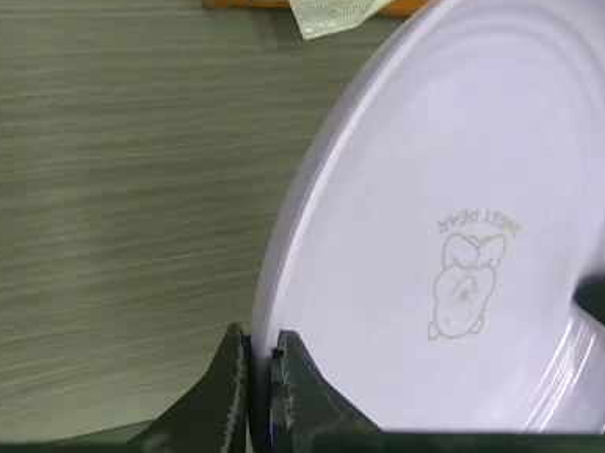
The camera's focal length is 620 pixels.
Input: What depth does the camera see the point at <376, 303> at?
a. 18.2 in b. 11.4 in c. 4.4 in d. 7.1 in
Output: d. 7.1 in
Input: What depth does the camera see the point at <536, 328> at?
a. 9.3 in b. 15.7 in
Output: a. 9.3 in
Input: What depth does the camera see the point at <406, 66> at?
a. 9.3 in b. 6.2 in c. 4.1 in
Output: b. 6.2 in
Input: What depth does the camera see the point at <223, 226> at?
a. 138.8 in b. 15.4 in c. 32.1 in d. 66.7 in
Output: b. 15.4 in
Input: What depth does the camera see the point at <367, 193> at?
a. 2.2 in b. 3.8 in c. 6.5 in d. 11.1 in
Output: c. 6.5 in
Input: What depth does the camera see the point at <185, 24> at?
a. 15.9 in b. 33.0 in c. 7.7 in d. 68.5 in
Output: a. 15.9 in
